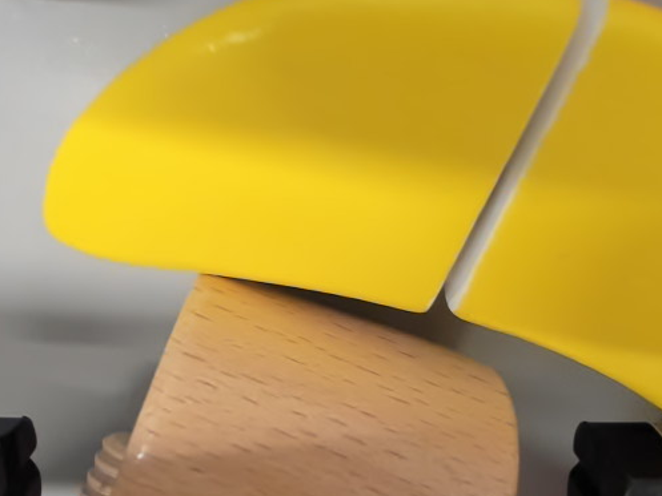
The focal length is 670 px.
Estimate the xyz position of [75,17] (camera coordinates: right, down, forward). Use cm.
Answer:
(-3.6, -3.2, 9.7)

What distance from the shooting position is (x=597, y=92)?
0.068 metres

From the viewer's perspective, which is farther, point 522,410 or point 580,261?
point 522,410

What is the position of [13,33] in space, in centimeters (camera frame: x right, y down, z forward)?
(-4.5, -3.0, 9.7)

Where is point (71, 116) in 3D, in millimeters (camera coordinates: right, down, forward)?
(-38, -19, 100)

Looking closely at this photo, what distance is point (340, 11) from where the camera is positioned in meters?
0.067

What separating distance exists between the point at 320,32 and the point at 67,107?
49 millimetres

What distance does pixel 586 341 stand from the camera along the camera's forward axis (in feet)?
0.273

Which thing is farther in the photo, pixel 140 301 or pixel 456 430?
pixel 140 301

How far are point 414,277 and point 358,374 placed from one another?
14mm

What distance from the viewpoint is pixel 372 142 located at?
0.073m

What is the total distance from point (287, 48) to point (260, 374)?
37mm

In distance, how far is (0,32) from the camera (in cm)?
9.7

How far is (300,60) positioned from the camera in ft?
0.229

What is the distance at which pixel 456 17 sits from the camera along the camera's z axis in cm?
6.6

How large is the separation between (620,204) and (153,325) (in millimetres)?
73

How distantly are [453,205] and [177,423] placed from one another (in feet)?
0.128

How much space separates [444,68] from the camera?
6.8 cm

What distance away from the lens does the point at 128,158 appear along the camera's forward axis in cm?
7.8

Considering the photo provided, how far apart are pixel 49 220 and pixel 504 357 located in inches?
2.90

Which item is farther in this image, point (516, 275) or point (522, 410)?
point (522, 410)
